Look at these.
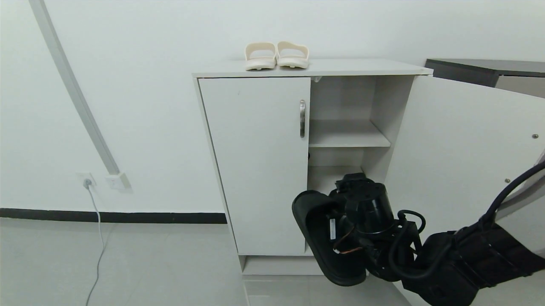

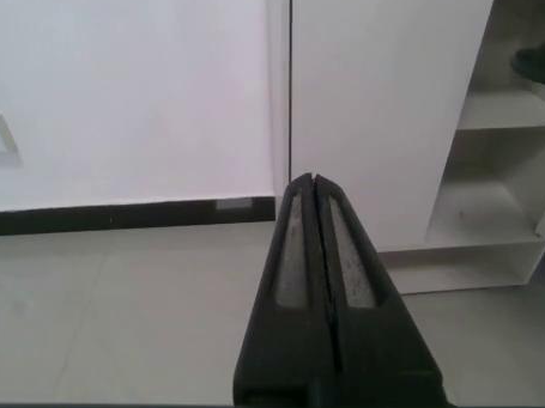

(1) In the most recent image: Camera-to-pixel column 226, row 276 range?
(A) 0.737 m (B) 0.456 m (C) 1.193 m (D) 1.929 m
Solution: A
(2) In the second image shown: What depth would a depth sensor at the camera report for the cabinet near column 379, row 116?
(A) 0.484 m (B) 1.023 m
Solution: A
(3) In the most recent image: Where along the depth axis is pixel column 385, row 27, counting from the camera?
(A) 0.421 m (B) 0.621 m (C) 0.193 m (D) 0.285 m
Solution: A
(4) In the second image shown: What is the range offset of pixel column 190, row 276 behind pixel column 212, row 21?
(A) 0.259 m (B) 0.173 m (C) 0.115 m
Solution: C
